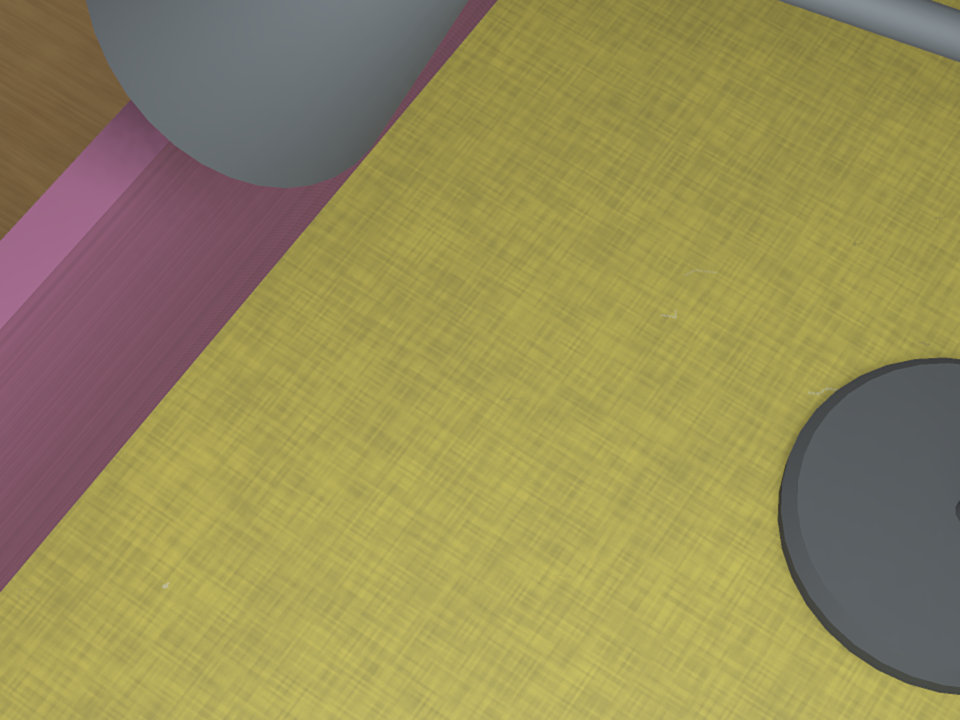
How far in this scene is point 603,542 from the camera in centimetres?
73.1

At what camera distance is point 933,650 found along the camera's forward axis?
69.6 centimetres

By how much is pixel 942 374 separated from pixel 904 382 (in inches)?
0.58

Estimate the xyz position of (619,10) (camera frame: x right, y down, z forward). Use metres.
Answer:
(0.058, -0.145, 0.841)

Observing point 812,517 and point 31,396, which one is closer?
point 31,396

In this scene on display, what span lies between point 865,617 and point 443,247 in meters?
0.216

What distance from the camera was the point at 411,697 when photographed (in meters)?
0.703

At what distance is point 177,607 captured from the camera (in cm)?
71.6

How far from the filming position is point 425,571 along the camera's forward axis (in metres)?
0.724

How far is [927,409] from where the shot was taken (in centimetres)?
73.9

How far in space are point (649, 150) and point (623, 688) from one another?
0.734 ft

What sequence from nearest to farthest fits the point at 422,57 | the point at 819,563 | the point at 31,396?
the point at 422,57 → the point at 31,396 → the point at 819,563

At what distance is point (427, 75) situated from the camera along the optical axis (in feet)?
2.680

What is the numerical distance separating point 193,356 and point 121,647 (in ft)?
0.375

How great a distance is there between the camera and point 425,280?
780 millimetres

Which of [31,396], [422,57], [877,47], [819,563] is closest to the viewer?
[422,57]

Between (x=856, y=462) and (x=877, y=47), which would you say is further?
(x=877, y=47)

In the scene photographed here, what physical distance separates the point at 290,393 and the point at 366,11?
29.3 cm

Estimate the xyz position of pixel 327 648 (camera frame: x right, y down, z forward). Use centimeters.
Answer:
(-5.3, 10.1, 71.0)

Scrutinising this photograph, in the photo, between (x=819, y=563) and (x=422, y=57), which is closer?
(x=422, y=57)

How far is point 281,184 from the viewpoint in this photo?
20.89 inches

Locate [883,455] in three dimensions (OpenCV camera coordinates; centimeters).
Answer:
(14.5, 3.4, 73.0)

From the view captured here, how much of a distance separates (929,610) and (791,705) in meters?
0.058
